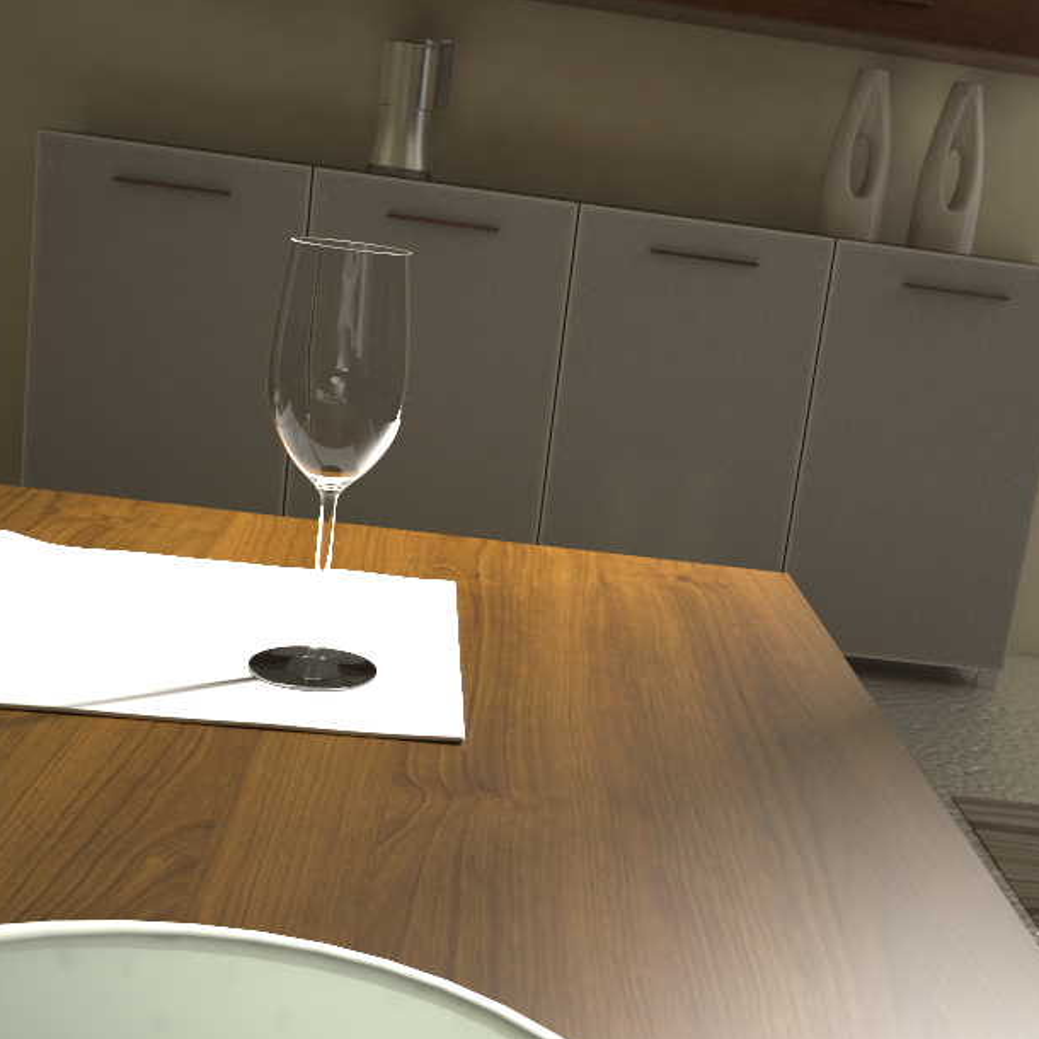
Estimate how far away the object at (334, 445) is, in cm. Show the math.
Endpoints: (352, 241), (306, 688)
True size ≈ 23.9 cm
Apparent size = √((352 - 306)² + (688 - 241)²) = 449 px
Focal length ≈ 1510 px
Depth = focal length × true size / apparent size = 1510 × 23.9 / 449 = 80.4 cm
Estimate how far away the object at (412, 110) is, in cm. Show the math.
Endpoints: (428, 40), (408, 179)
True size ≈ 31.6 cm
Apparent size = √((428 - 408)² + (179 - 40)²) = 140 px
Depth = focal length × true size / apparent size = 1510 × 31.6 / 140 = 340.8 cm
